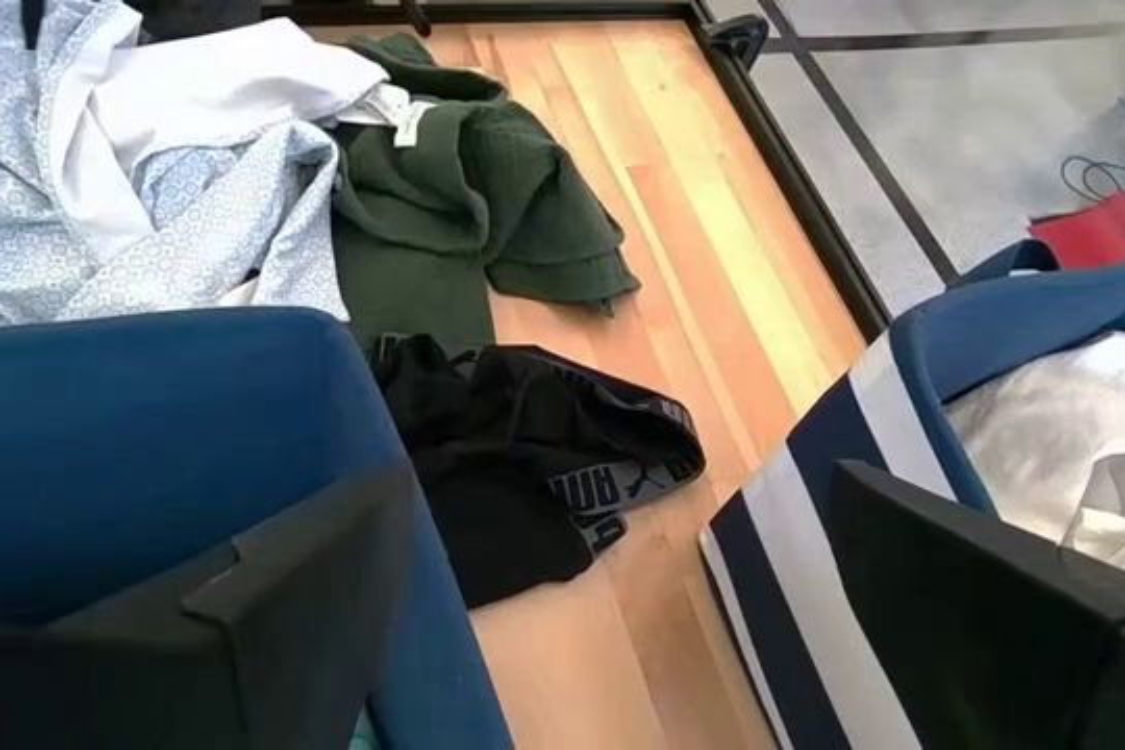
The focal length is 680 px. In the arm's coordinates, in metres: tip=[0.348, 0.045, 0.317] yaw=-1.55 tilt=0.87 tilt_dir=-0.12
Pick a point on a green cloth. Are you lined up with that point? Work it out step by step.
Green cloth: pixel (465, 209)
Going straight down, the gripper lands at: (485, 674)
Offset right in the picture ~ -0.036 m
Offset up in the picture ~ 0.282 m
Picture right, in the arm's axes = (cos(yaw), sin(yaw)) = (cos(-1.55), sin(-1.55)) = (0.021, -1.000)
Picture up, in the arm's axes = (-sin(yaw), cos(yaw)) = (1.000, 0.021)
Move = offset right * picture right + offset up * picture up = -0.036 * (0.021, -1.000) + 0.282 * (1.000, 0.021) = (0.281, 0.042) m
Goal = tip + move = (0.348, 0.045) + (0.281, 0.042) = (0.629, 0.087) m
Length of the move = sqrt(0.281**2 + 0.042**2) = 0.284 m
Lined up (within 0.02 m)? 0.284 >= 0.02, so no
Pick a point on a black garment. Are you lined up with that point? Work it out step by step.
Black garment: pixel (548, 444)
Going straight down, the gripper lands at: (485, 674)
Offset right in the picture ~ 0.029 m
Offset up in the picture ~ 0.130 m
Picture right, in the arm's axes = (cos(yaw), sin(yaw)) = (cos(-1.55), sin(-1.55)) = (0.021, -1.000)
Picture up, in the arm's axes = (-sin(yaw), cos(yaw)) = (1.000, 0.021)
Move = offset right * picture right + offset up * picture up = 0.029 * (0.021, -1.000) + 0.130 * (1.000, 0.021) = (0.131, -0.026) m
Goal = tip + move = (0.348, 0.045) + (0.131, -0.026) = (0.479, 0.019) m
Length of the move = sqrt(0.131**2 + (-0.026)**2) = 0.134 m
Lined up (within 0.02 m)? 0.134 >= 0.02, so no
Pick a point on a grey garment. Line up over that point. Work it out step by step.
Grey garment: pixel (3, 263)
Going straight down, the gripper lands at: (485, 674)
Offset right in the picture ~ -0.284 m
Offset up in the picture ~ 0.193 m
Picture right, in the arm's axes = (cos(yaw), sin(yaw)) = (cos(-1.55), sin(-1.55)) = (0.021, -1.000)
Picture up, in the arm's axes = (-sin(yaw), cos(yaw)) = (1.000, 0.021)
Move = offset right * picture right + offset up * picture up = -0.284 * (0.021, -1.000) + 0.193 * (1.000, 0.021) = (0.187, 0.288) m
Goal = tip + move = (0.348, 0.045) + (0.187, 0.288) = (0.535, 0.333) m
Length of the move = sqrt(0.187**2 + 0.288**2) = 0.343 m
Lined up before moving (within 0.02 m)? 0.343 >= 0.02, so no
